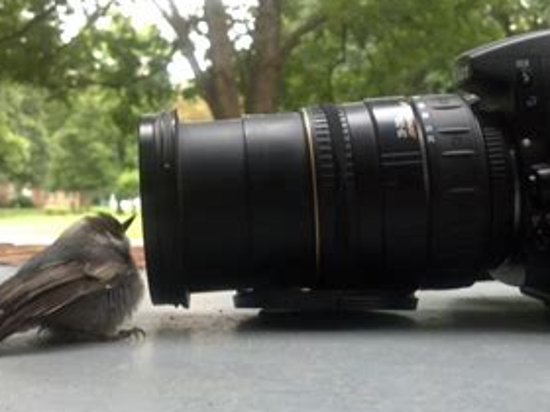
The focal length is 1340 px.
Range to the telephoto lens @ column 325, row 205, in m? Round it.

0.60

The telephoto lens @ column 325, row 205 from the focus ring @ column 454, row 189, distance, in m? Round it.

0.06

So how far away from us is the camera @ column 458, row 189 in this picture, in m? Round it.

0.60

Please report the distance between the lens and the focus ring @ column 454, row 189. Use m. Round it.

0.60

